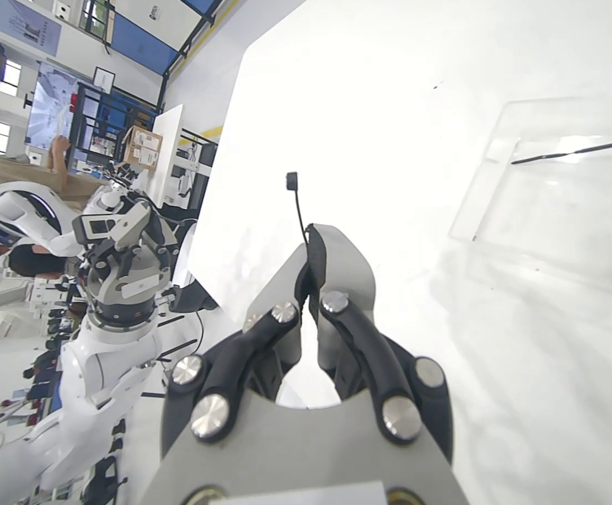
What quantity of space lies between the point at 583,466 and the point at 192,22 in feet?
15.18

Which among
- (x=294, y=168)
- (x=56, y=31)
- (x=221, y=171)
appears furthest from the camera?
(x=56, y=31)

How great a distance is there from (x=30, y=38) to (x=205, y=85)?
2441mm

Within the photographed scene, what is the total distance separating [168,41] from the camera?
3559mm

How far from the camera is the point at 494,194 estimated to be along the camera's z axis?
0.599 feet

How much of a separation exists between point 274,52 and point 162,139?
55.80 inches

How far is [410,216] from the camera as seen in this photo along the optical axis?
0.23 meters

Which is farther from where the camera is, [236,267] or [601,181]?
[236,267]

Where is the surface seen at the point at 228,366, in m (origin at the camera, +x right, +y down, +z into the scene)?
(-0.020, 0.031, 0.069)

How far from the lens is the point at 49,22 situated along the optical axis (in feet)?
10.58

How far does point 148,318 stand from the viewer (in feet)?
1.11

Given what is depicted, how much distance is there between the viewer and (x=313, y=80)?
37.3 cm

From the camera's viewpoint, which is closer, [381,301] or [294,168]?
[381,301]

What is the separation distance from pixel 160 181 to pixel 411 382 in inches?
66.84

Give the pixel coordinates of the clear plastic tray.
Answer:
[558,227]

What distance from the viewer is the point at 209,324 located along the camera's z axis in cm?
221.8

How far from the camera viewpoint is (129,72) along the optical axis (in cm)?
381.4

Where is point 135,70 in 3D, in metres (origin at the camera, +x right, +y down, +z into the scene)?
(-2.629, -2.839, 3.842)
